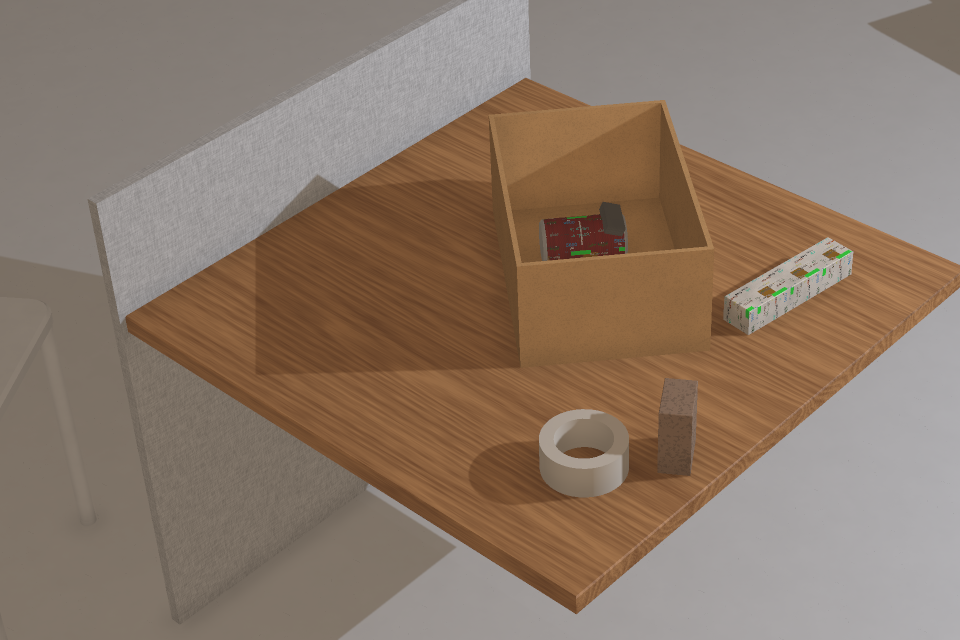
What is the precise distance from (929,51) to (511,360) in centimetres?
220.2

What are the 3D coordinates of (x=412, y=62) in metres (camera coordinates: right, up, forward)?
(-0.105, 0.400, 2.960)

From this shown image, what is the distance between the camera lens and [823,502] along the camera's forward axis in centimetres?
325.2

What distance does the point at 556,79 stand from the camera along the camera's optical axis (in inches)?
173.40

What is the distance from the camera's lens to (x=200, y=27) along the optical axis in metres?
4.672

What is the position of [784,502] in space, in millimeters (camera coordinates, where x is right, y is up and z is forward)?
(520, -312, 3256)

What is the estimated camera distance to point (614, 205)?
274.5cm

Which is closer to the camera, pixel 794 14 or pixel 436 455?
pixel 436 455

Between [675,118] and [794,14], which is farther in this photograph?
[794,14]

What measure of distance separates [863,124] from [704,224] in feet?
5.816

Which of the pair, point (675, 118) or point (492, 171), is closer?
point (492, 171)

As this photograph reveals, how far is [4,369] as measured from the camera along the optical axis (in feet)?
9.493

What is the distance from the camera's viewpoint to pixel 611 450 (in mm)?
2371

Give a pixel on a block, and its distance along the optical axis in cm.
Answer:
(612, 219), 271.9 cm

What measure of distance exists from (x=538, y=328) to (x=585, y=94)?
188.3cm

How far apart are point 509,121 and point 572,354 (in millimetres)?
402

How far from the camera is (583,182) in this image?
112.56 inches

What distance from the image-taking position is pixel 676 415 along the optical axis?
2341 mm
